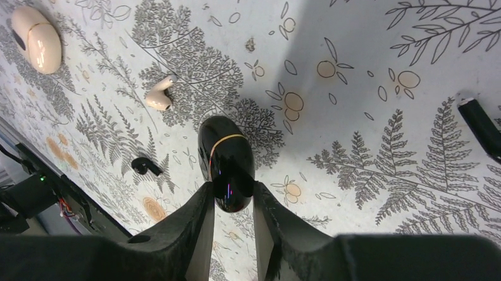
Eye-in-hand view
The Euclidean distance from the gripper fingertips to the black earbud located at x=142, y=163 is 13.8 centimetres.
The left/right gap between the gripper fingers and the cream earbud located at x=157, y=100 measures 5.4 centimetres to the left.
